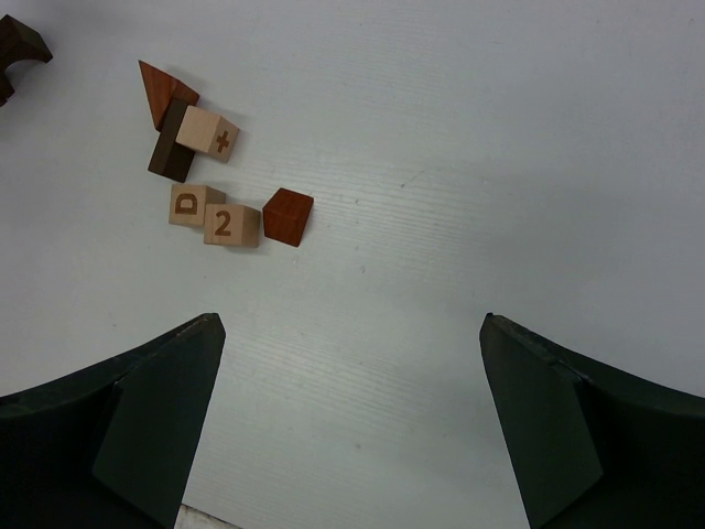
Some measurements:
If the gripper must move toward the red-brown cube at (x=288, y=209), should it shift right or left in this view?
Left.
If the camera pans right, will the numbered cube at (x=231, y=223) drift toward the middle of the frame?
No.
